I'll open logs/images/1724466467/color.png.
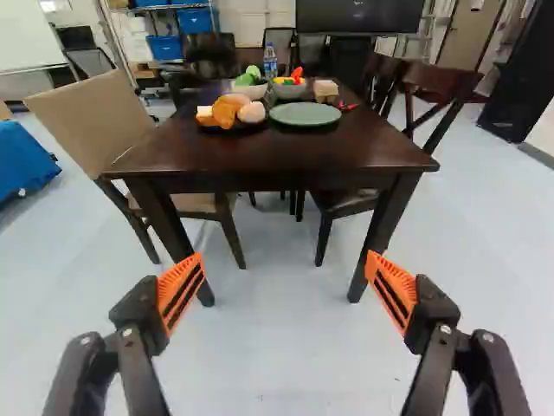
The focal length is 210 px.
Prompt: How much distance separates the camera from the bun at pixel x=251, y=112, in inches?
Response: The depth is 26.5 in.

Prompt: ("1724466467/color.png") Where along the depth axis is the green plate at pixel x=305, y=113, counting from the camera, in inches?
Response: That's 30.0 in.

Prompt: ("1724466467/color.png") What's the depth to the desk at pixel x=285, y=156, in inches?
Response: Looks like 20.9 in.

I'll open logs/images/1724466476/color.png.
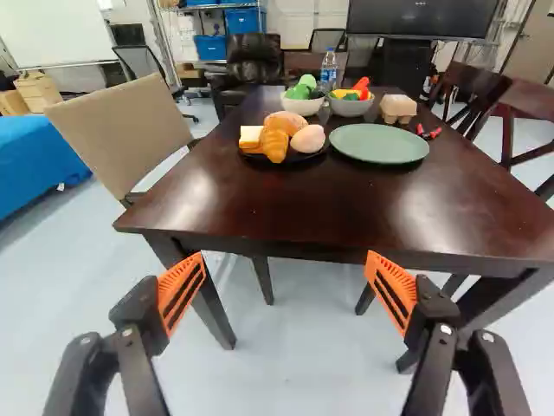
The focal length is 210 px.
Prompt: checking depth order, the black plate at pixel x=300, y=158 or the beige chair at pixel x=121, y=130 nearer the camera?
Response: That would be the black plate.

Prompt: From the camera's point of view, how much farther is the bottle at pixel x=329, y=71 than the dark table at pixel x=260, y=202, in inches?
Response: About 16.2 in.

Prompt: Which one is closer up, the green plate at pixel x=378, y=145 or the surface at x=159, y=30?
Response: The green plate at pixel x=378, y=145 is closer.

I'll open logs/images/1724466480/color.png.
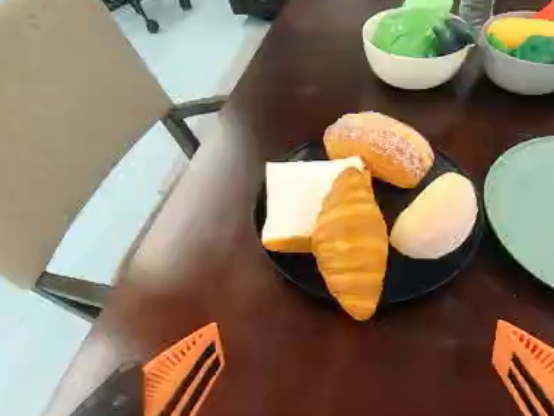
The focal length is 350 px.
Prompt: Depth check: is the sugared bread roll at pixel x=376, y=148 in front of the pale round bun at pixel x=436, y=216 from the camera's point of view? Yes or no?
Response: No.

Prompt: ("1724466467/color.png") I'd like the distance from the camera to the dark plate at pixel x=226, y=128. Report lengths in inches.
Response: Estimated at 24.6 in.

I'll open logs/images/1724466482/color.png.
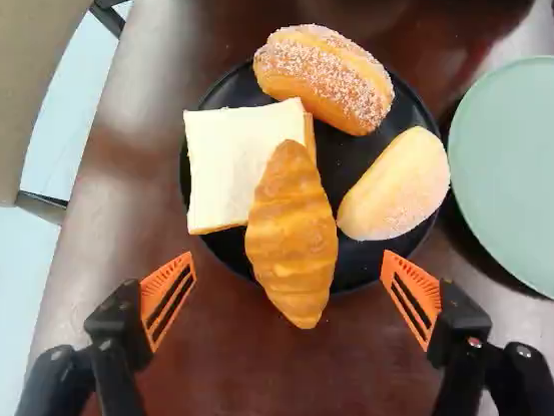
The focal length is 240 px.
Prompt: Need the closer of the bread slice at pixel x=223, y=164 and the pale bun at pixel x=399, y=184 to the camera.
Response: The pale bun is the nearer one.

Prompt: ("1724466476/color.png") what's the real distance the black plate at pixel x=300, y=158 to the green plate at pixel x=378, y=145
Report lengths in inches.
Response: Around 9.6 in.

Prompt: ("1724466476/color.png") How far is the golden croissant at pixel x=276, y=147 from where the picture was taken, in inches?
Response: The camera is 18.0 in from the golden croissant at pixel x=276, y=147.

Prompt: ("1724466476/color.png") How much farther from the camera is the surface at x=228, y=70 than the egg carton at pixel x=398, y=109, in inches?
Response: The surface at x=228, y=70 is farther by 82.1 in.

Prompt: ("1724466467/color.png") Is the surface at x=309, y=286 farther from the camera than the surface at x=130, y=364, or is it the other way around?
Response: The surface at x=309, y=286 is more distant.

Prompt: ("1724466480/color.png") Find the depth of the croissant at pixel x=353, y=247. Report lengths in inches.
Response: Somewhere near 11.3 in.

